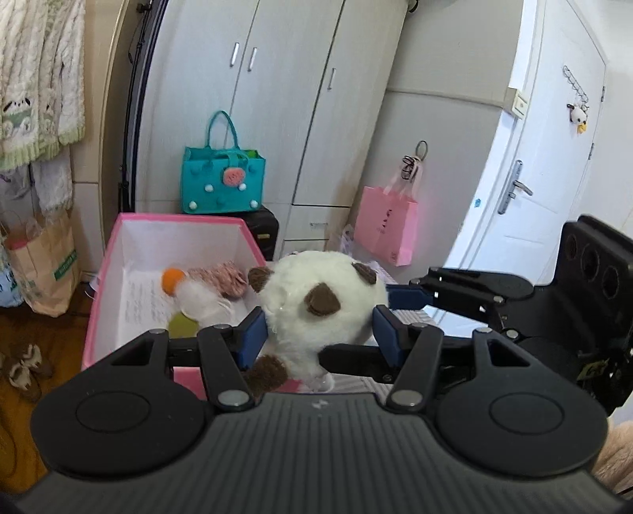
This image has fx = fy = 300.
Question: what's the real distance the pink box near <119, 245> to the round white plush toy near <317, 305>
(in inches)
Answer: about 14.3 in

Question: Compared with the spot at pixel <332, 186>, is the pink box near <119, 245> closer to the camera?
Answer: yes

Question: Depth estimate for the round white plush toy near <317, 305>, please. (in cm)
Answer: about 14.5 cm

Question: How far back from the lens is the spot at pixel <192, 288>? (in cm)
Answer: about 35.9 cm

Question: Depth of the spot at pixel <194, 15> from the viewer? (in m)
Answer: about 0.737 m

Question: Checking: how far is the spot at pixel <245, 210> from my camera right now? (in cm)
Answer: about 105.7 cm

